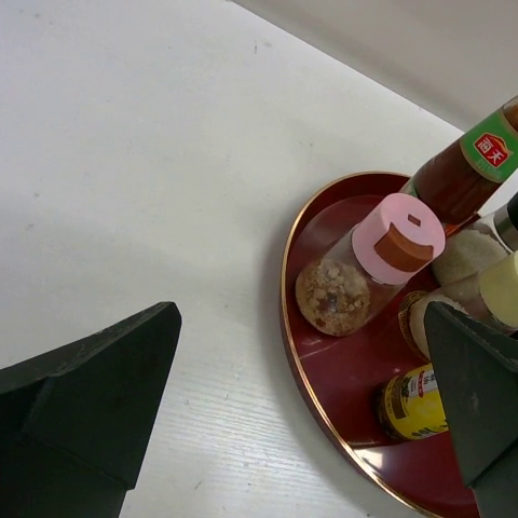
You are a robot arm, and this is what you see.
Question: Along the gripper's pointing direction, would the pink-topped shaker lie beyond a 8 inches advance? Return a boolean.
Answer: false

Question: Looking at the image, is the pink-topped shaker situated on the gripper's left or right? Tell me briefly.
Answer: Right, I think.

